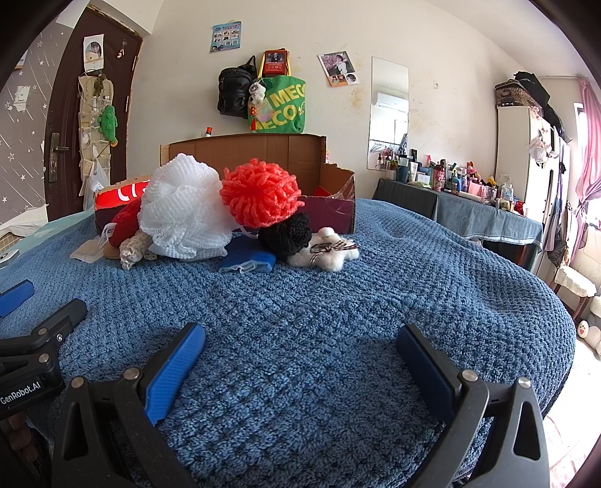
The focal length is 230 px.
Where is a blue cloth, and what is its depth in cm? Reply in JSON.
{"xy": [246, 259], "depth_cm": 16.9}
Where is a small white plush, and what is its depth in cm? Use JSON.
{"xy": [327, 253], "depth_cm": 18.1}
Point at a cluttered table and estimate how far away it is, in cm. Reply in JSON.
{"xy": [470, 195], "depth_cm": 109.2}
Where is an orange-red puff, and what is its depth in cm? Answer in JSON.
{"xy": [261, 192], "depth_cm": 14.8}
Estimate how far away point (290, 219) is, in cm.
17.9
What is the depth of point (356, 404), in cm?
7.2
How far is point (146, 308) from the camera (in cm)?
11.6
